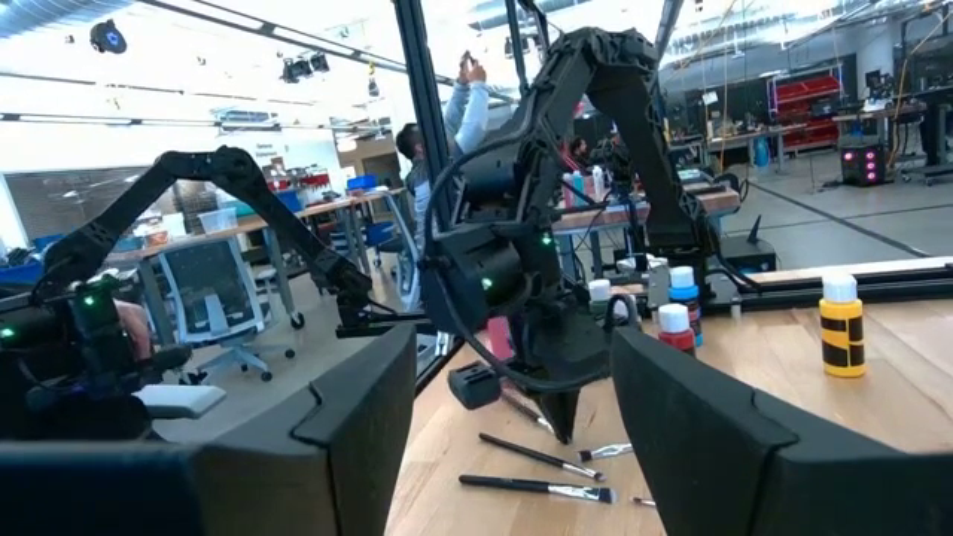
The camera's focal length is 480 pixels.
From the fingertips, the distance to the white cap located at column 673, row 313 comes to 40.5 cm.
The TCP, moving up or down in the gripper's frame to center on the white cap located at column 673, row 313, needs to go 15.4 cm down.
